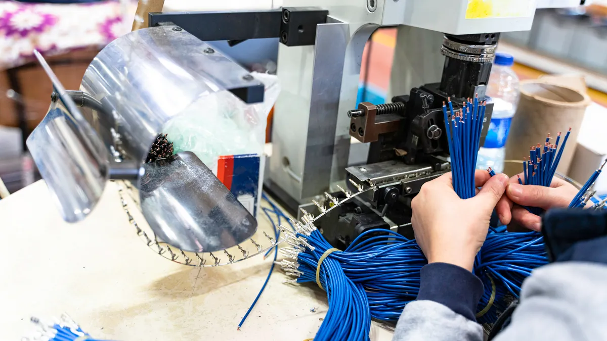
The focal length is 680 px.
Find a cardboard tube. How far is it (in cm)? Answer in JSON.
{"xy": [544, 120], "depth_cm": 101.4}
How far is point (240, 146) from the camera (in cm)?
90.2
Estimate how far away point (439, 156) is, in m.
0.89
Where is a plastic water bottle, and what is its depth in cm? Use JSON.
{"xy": [501, 112], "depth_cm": 98.5}
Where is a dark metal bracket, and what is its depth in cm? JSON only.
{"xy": [249, 24], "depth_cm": 84.2}
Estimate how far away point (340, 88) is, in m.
0.92
